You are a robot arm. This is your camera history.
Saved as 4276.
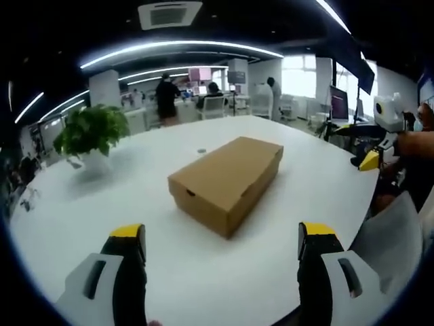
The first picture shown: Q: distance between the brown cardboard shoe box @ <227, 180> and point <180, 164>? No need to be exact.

around 295 mm

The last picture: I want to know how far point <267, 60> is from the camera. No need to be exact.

around 4947 mm

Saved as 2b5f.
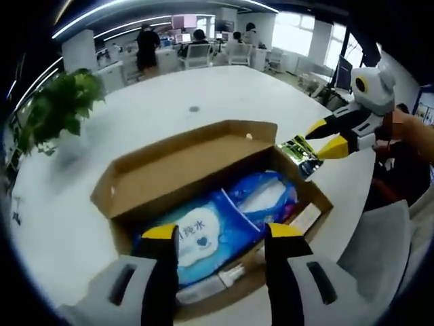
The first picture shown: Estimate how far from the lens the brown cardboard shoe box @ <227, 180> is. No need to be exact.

around 272 mm

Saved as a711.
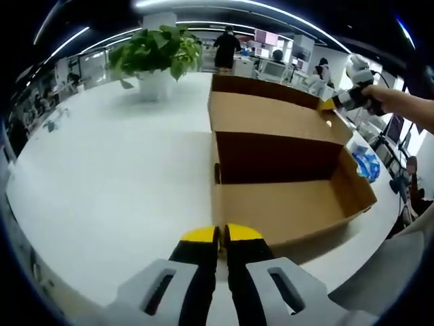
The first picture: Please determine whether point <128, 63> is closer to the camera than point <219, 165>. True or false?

false

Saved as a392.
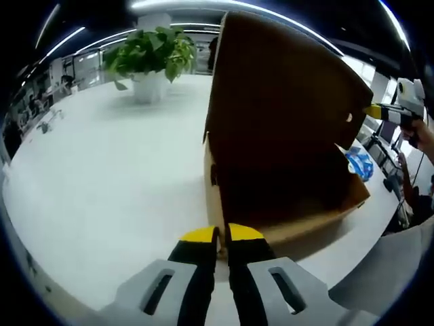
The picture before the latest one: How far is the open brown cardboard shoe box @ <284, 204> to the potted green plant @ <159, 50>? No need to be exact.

around 512 mm

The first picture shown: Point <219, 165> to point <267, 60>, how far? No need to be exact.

around 6754 mm

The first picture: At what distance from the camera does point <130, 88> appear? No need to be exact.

around 4459 mm

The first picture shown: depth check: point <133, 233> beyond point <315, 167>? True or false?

false

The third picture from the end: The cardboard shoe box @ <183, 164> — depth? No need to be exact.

around 246 mm

